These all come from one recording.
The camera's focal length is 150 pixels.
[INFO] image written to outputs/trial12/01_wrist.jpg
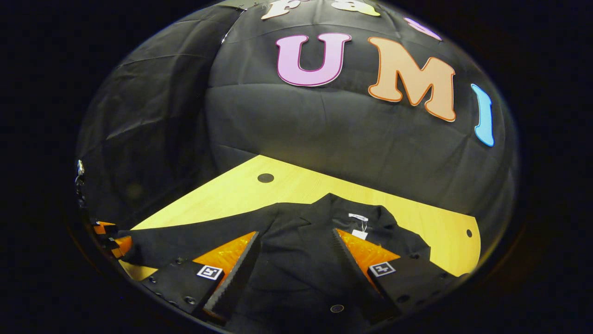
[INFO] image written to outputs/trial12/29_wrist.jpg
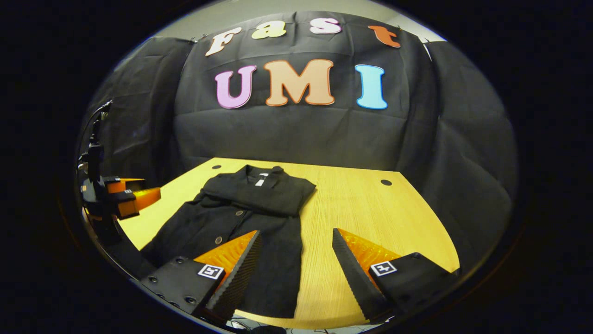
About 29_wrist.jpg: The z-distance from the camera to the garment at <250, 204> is 42 centimeters.
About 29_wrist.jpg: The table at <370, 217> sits 40 centimeters from the camera.
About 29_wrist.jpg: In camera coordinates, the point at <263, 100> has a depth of 72 centimeters.
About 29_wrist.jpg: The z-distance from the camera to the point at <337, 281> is 22 centimeters.
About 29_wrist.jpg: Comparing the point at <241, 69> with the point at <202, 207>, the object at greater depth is the point at <241, 69>.
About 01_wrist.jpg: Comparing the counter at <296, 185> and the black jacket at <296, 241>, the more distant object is the counter.
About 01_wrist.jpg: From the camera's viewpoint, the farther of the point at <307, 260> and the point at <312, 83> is the point at <312, 83>.
